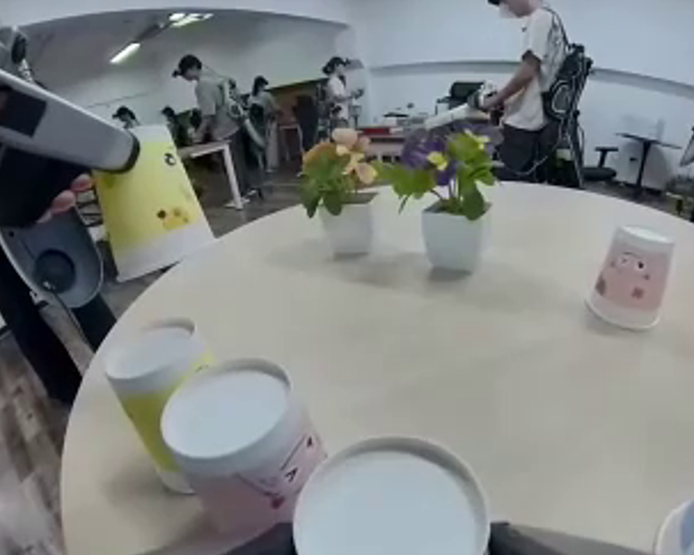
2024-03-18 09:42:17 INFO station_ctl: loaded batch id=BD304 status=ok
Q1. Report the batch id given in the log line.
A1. BD304

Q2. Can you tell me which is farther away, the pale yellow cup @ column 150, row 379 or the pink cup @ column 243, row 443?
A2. the pale yellow cup

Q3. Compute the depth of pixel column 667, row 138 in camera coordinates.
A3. 3115 millimetres

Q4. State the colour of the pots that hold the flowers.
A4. The flower pots are white.

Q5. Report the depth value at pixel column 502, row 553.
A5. 63 millimetres

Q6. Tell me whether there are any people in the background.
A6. Yes, there are several.

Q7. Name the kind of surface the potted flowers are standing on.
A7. A round, light-coloured table.

